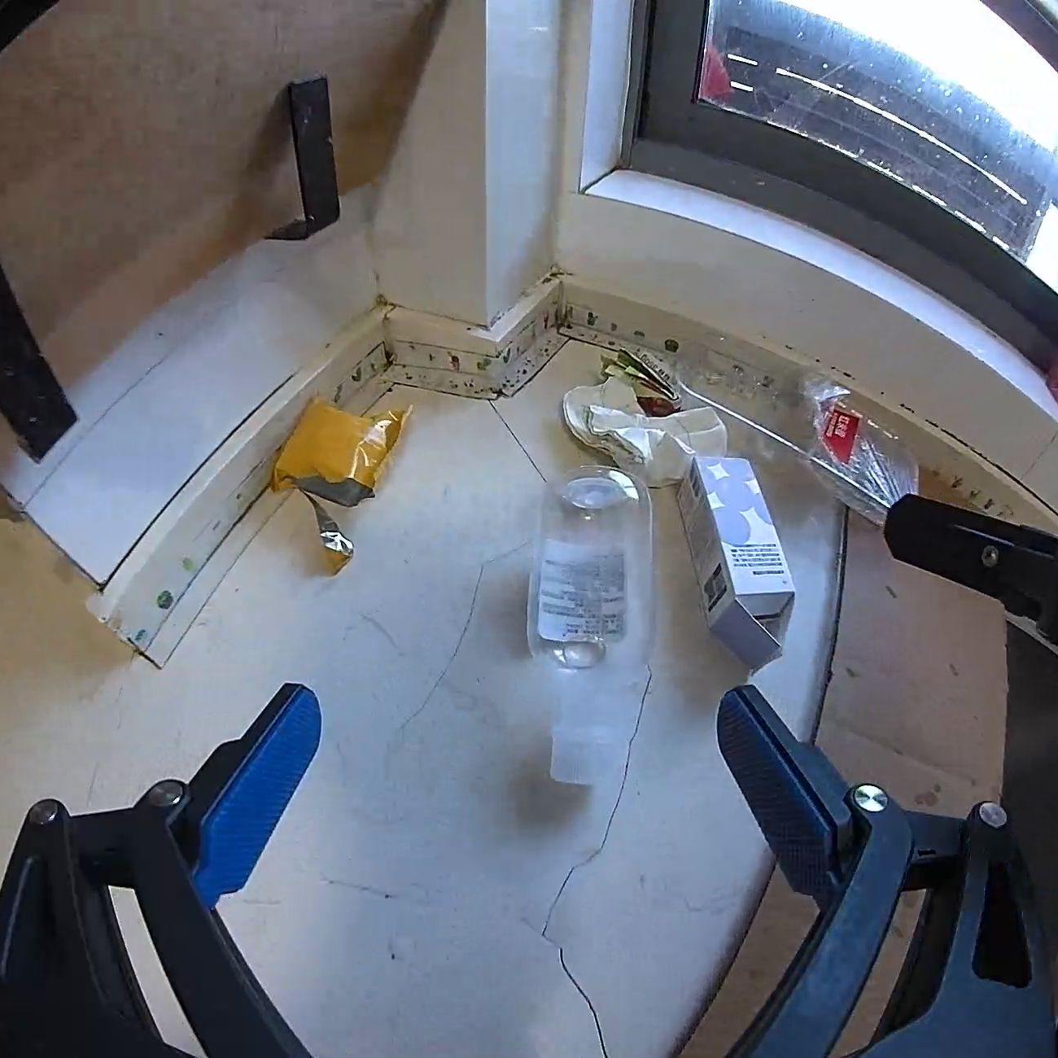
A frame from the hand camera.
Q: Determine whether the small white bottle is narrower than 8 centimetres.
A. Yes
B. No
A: A.
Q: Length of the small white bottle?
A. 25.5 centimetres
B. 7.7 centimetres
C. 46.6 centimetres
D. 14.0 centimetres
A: D.
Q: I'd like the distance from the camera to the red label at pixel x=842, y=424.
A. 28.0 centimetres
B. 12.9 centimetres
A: A.
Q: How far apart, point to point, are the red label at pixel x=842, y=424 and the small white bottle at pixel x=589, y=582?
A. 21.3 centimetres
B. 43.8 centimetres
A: A.
